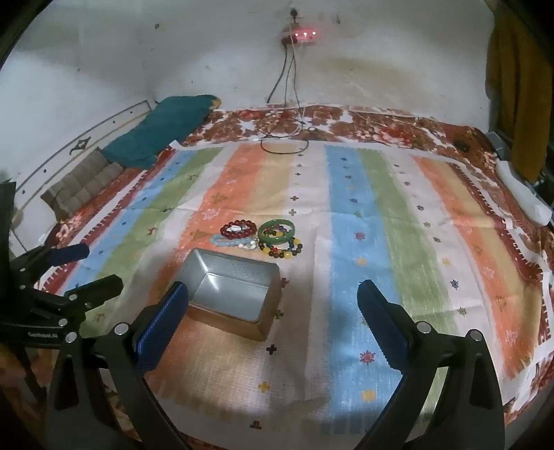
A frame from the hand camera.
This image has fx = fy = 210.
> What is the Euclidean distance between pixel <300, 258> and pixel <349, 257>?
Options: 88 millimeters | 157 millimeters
88 millimeters
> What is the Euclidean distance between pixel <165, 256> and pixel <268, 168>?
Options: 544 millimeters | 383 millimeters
383 millimeters
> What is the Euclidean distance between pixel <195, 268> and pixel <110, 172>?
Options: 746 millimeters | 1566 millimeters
746 millimeters
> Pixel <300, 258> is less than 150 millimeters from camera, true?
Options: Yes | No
No
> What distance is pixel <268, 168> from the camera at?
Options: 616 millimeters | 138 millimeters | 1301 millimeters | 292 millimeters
616 millimeters
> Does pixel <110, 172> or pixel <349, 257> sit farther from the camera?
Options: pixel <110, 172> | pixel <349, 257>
pixel <110, 172>
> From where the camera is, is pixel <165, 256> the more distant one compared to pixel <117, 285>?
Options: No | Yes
Yes
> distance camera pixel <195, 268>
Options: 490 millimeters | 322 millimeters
322 millimeters
